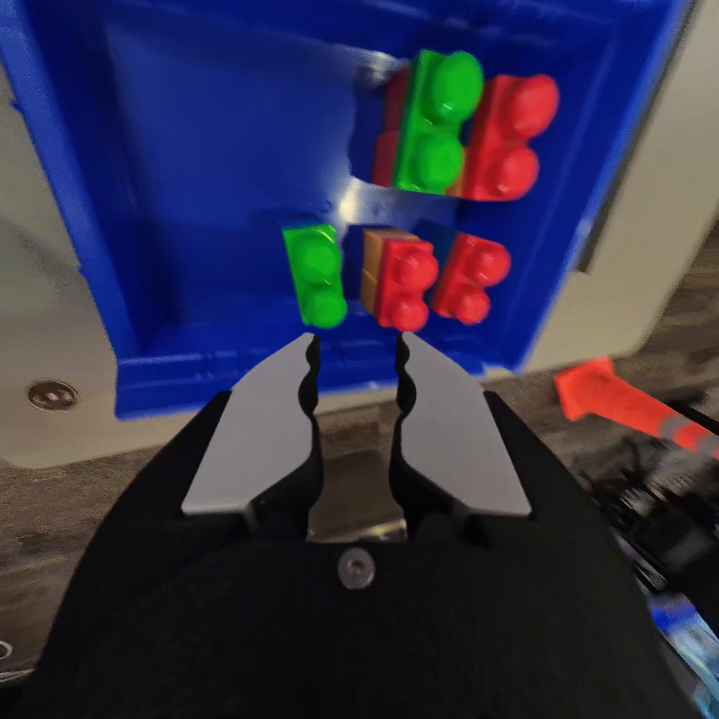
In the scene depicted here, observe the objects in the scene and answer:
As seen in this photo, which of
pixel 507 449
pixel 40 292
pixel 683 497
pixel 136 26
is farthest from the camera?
pixel 683 497

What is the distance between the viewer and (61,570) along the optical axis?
1321mm

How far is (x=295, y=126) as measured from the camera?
0.203 m

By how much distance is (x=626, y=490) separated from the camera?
2283mm

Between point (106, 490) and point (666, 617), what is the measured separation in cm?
339.4

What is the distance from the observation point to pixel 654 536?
6.529 ft

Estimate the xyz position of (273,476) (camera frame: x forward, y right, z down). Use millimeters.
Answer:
(67, -19, 26)

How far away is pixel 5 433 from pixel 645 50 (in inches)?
19.79

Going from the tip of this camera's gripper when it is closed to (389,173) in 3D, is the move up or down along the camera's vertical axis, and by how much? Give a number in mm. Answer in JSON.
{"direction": "up", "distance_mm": 113}

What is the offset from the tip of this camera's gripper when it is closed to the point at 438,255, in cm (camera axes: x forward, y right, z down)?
(11.2, 6.8, -7.9)

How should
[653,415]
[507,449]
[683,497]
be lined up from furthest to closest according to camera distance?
[683,497]
[653,415]
[507,449]

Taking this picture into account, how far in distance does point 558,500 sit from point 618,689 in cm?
3.0

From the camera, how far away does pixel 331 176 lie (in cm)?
22.4

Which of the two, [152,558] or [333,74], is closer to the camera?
[152,558]

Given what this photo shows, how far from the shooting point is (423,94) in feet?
0.526

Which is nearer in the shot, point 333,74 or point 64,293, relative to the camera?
point 333,74

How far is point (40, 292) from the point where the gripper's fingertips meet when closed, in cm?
23.8

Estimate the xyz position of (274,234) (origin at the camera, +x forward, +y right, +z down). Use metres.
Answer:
(0.234, -0.066, -0.097)

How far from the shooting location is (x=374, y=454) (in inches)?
57.96

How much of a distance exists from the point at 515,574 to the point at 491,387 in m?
1.577

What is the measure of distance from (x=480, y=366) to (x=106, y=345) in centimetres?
30.0

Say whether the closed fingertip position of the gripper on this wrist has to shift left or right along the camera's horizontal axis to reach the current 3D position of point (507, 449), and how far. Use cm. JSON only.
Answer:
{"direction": "right", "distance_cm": 3.7}

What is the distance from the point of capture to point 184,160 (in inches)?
7.73

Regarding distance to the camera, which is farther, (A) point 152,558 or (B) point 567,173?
(B) point 567,173

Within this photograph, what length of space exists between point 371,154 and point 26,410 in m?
0.347

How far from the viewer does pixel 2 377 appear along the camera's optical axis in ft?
0.766

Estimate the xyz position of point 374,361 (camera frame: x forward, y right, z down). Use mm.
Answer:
(230, 11, 2)
